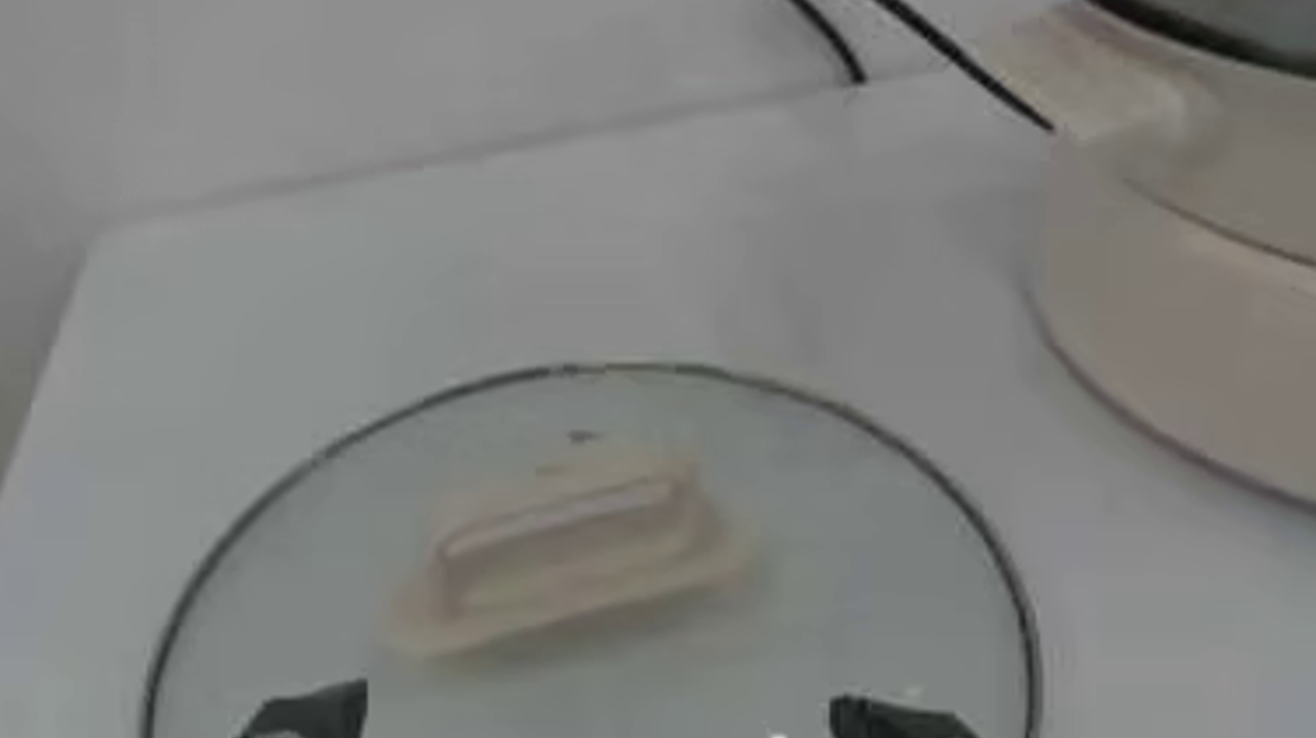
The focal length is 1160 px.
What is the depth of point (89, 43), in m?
0.60
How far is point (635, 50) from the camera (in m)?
0.65
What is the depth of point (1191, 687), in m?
0.32
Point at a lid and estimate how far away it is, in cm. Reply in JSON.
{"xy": [617, 557], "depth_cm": 35.3}
